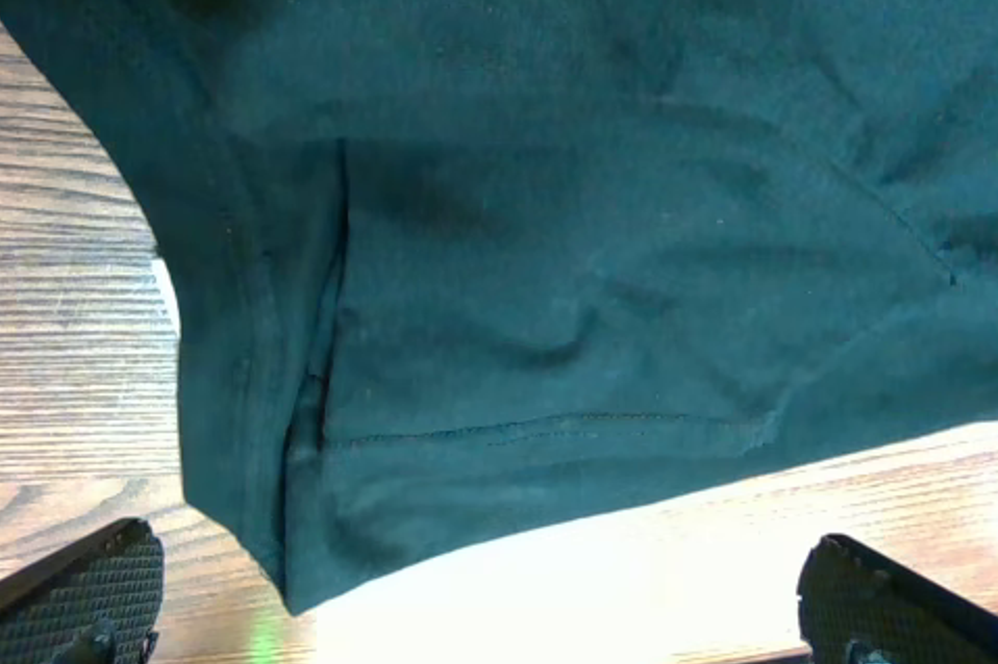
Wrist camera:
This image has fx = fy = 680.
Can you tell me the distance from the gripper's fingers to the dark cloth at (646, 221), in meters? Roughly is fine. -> 0.11
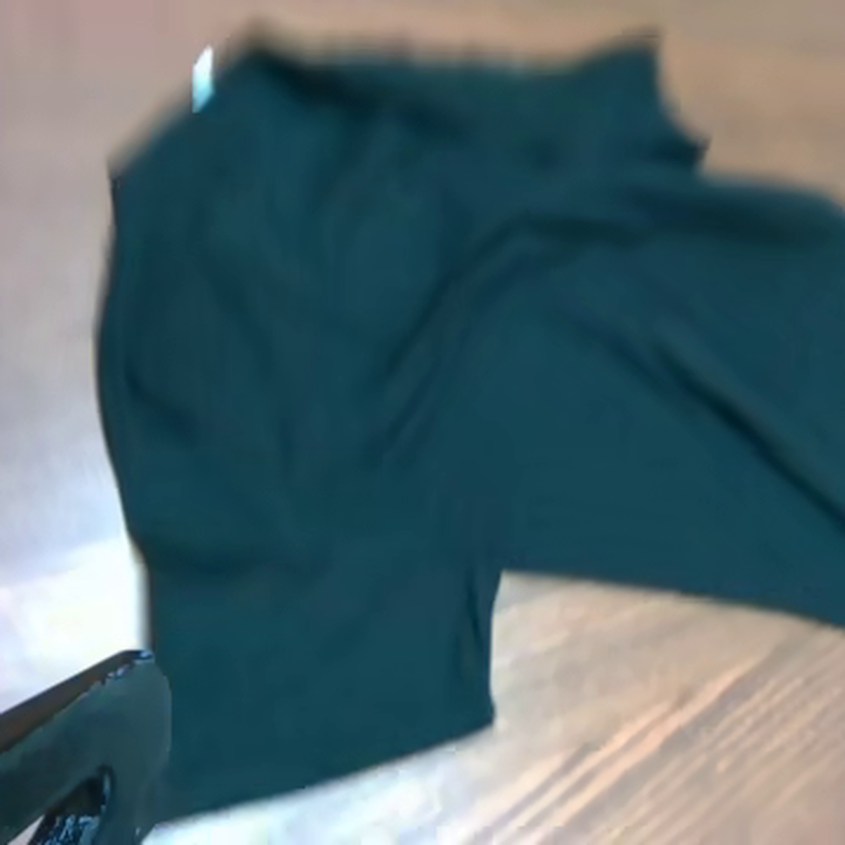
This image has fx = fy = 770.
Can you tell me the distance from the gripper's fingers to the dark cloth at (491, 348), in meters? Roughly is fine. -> 0.38
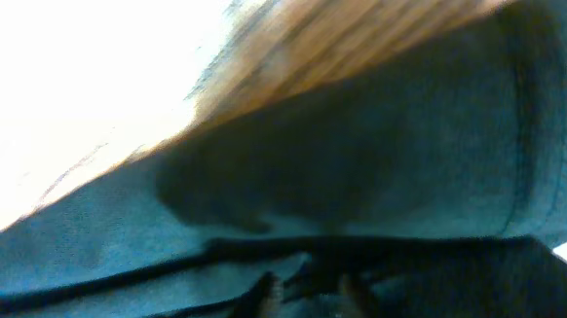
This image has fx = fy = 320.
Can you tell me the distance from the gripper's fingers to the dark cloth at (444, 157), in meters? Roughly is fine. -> 0.06
